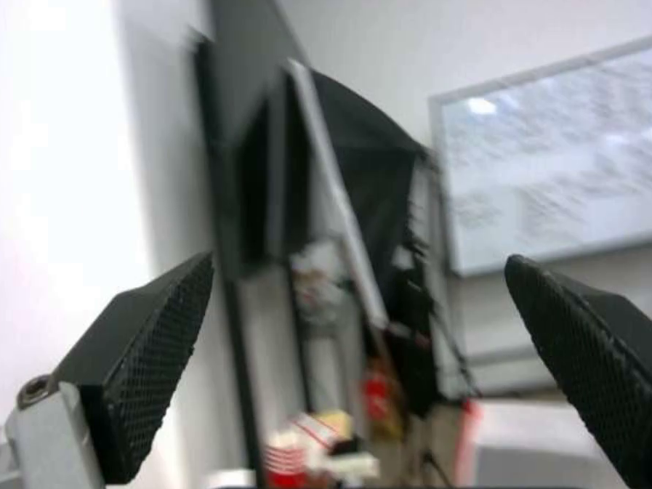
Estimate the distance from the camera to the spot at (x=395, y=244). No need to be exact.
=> about 120 centimeters
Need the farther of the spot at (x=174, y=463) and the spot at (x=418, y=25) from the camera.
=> the spot at (x=418, y=25)
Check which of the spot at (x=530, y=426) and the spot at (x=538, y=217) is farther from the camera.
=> the spot at (x=538, y=217)
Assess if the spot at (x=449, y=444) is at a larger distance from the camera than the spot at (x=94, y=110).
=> yes
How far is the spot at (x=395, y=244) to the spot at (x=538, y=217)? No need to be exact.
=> about 148 centimeters
